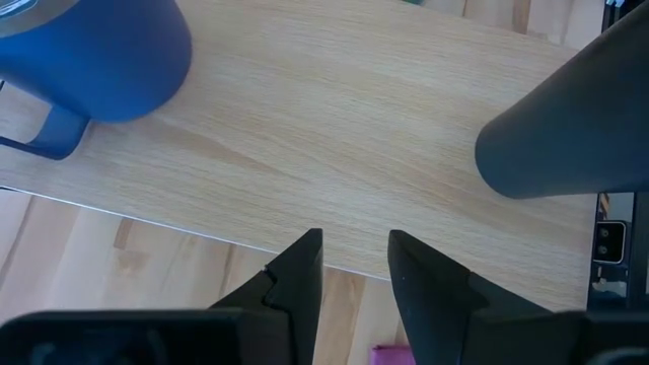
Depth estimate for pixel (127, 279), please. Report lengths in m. 0.346 metres.
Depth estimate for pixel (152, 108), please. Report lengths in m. 0.218 metres.
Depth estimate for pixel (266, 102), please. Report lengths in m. 0.231 metres.
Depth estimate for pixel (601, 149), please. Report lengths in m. 0.130 metres.
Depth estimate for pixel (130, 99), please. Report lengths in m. 0.196 metres.
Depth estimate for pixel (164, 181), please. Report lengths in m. 0.218 metres.
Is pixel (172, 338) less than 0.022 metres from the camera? Nope.
